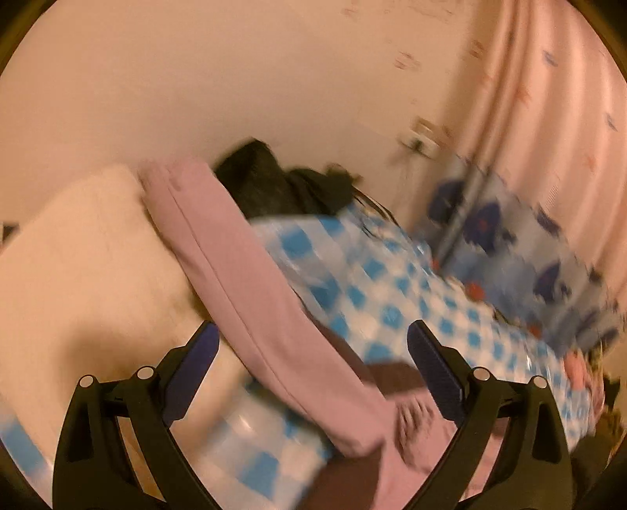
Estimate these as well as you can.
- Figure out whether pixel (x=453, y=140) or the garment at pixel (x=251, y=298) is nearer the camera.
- The garment at pixel (x=251, y=298).
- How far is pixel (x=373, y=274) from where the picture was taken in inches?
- Around 24.5 inches.
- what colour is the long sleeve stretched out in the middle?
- It's a dusty pink.
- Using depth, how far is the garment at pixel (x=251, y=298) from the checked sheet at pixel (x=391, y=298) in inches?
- Around 17.6 inches.
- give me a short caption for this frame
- Clothes piled on a bed
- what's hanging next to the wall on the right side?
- A curtain hangs next to the wall on the right.
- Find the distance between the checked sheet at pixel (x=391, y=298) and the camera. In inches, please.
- Around 23.0 inches.
